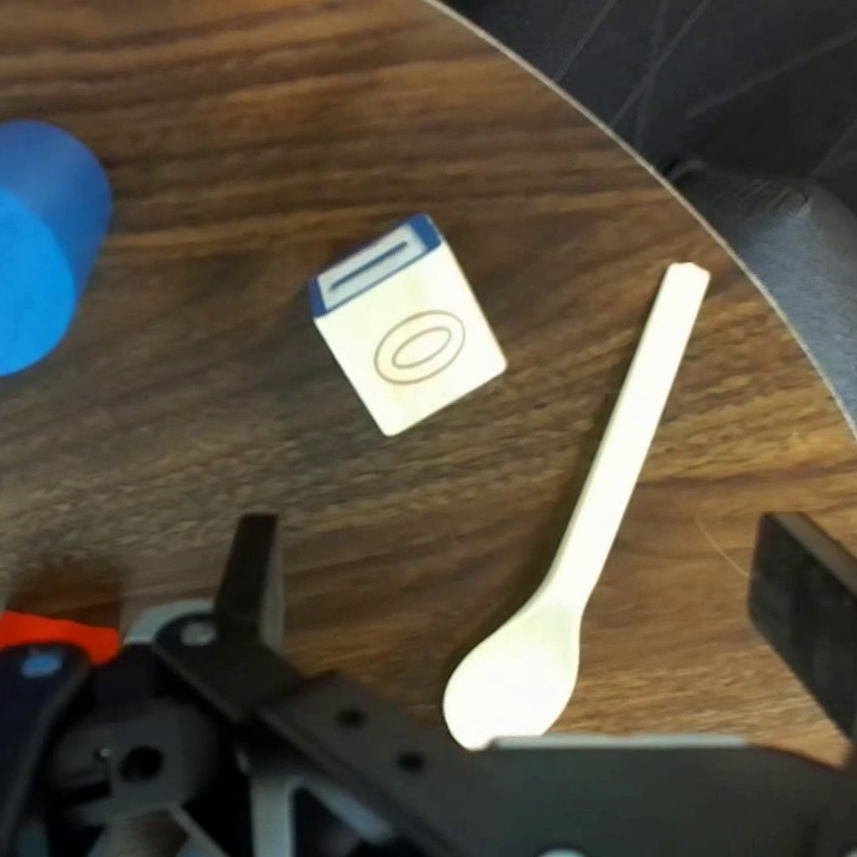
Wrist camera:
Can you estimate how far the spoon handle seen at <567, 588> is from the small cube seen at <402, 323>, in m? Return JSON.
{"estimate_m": 0.104}
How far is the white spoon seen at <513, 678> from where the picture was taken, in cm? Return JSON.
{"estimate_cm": 25.4}
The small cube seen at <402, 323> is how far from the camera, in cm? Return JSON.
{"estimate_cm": 17.2}
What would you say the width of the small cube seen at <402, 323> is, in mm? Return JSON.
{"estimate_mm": 29}
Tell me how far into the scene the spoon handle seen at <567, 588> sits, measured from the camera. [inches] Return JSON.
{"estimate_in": 9.4}
